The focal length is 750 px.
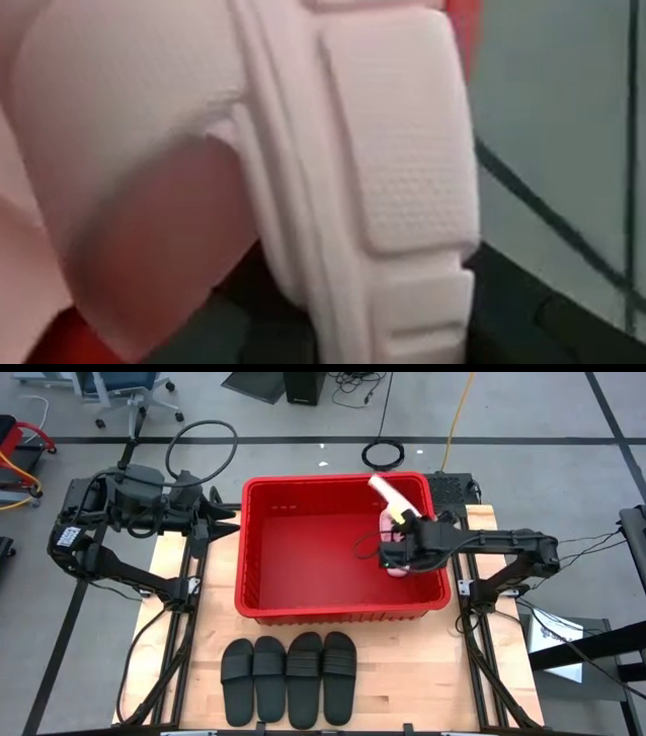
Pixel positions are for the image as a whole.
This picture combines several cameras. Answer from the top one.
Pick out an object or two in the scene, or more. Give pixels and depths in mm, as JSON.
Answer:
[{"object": "strap", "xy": [95, 95], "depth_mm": 89}]

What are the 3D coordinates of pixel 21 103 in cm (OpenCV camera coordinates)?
(-4.0, -1.1, 9.8)

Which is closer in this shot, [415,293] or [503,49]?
[415,293]

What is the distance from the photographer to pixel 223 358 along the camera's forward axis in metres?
0.06

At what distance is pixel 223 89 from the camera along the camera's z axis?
0.08 meters

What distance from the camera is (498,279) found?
0.08 m

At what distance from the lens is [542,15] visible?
8.704ft

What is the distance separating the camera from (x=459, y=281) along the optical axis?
77 mm

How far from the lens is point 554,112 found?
8.199 feet

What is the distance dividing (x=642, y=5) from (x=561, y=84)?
3.294ft

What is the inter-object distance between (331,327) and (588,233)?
248.3 centimetres

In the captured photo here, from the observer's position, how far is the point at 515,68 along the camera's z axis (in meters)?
2.41

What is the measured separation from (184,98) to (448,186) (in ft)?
0.10

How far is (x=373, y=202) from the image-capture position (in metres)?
0.08

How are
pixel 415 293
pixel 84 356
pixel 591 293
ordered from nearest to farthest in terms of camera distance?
pixel 415 293 < pixel 84 356 < pixel 591 293

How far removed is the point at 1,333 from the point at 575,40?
9.068ft

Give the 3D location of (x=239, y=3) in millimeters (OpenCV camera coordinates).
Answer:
(-9, -20, 81)

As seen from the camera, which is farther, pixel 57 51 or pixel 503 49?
pixel 503 49
